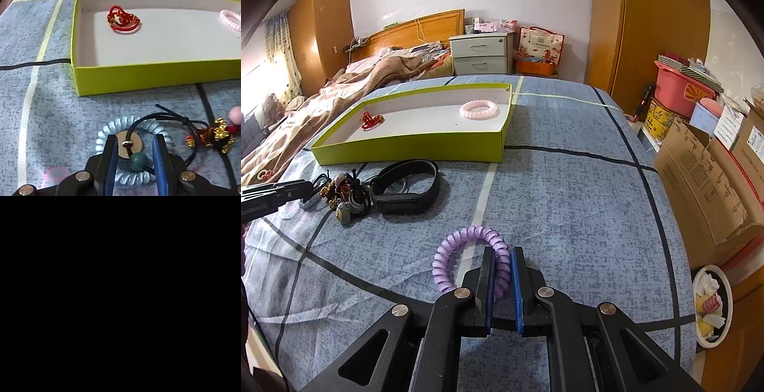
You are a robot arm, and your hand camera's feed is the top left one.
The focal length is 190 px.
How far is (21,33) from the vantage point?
209 mm

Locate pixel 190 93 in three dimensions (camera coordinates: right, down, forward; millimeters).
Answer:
(63, -4, 163)

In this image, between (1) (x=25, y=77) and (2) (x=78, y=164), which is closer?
(2) (x=78, y=164)

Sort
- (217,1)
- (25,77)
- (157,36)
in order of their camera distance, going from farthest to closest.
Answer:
(217,1) → (157,36) → (25,77)

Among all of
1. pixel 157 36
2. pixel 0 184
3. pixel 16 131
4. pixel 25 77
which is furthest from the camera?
pixel 157 36

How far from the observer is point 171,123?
5.72 inches

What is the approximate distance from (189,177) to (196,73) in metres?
0.10

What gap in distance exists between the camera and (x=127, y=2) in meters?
0.24

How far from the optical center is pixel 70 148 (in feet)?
0.44

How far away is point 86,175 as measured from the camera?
0.08 m

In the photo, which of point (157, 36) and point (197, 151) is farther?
point (157, 36)

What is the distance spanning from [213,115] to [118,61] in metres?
0.10

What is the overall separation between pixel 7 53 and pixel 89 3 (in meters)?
0.12

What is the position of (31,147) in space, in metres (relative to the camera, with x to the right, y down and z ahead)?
(-0.068, 0.038, 0.129)

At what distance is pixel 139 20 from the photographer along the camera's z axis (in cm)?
21.4

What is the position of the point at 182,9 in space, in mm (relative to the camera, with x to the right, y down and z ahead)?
(90, -131, 247)

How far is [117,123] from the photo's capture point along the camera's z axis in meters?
0.14

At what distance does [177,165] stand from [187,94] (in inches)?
3.60

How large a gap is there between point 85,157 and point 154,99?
0.241 ft

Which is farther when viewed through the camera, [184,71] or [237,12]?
[237,12]

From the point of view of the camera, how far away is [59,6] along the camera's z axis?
0.25 m

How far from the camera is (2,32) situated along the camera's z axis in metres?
0.21
